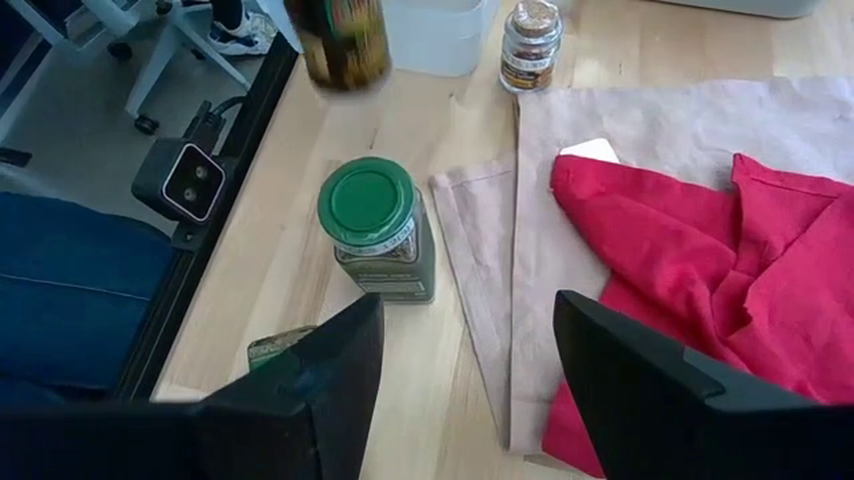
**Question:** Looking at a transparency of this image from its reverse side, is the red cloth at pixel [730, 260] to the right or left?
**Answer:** Left.

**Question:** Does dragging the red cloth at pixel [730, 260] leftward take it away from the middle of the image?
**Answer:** No.

